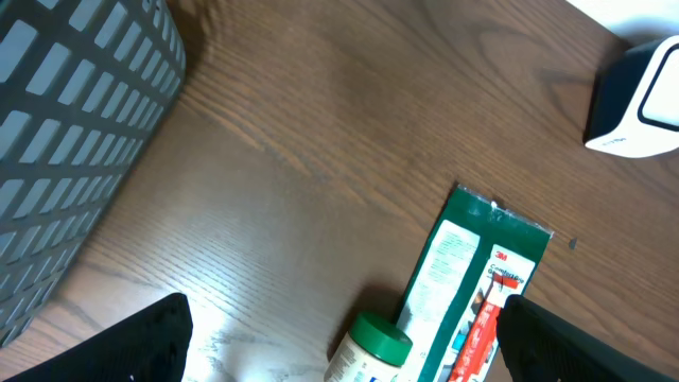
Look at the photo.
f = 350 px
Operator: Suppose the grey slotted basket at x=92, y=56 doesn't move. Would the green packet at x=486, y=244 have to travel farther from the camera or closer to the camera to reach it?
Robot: closer
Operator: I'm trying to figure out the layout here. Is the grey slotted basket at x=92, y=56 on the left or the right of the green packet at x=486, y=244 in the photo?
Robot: left
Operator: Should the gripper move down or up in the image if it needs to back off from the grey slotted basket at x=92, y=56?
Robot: down
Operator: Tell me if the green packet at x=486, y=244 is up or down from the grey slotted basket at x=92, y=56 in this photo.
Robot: down
